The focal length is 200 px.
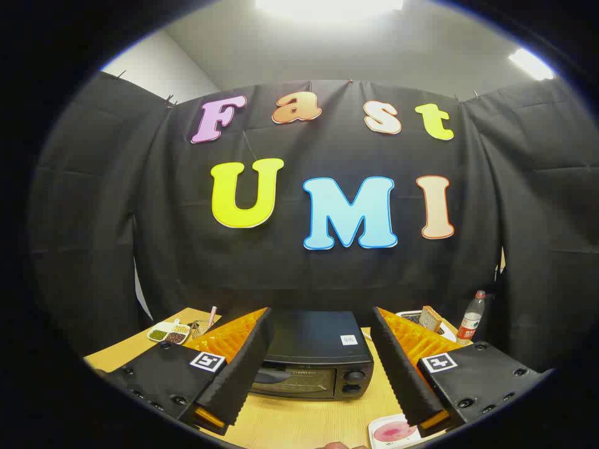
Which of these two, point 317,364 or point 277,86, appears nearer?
point 317,364

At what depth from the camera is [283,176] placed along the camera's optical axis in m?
0.747

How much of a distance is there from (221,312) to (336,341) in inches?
24.02

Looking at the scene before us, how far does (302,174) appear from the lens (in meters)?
0.738

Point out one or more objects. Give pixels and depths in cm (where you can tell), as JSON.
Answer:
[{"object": "tray", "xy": [447, 332], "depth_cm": 29.7}, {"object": "bottle", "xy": [470, 318], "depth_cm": 37.1}, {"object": "white plate", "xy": [388, 430]}, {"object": "toaster oven", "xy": [316, 358], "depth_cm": 26.2}, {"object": "divided dish", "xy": [168, 333]}, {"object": "table", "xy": [310, 424]}]

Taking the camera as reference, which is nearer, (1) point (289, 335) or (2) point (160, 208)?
(1) point (289, 335)

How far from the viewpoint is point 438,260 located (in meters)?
0.657

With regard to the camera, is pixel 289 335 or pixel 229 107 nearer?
pixel 289 335

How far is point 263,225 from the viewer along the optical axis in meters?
0.739

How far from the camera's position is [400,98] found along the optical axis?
715mm

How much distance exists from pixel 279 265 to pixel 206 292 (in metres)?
0.370

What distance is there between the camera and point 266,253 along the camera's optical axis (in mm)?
731

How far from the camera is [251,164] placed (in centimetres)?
77.0

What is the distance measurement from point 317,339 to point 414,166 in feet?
2.547

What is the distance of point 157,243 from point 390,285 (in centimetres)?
105.1

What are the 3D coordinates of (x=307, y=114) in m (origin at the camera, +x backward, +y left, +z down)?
(-0.763, -0.018, -0.559)

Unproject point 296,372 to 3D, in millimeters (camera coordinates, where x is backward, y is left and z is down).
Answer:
(-240, 19, 277)

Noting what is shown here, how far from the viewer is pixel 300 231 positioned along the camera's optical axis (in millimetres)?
723
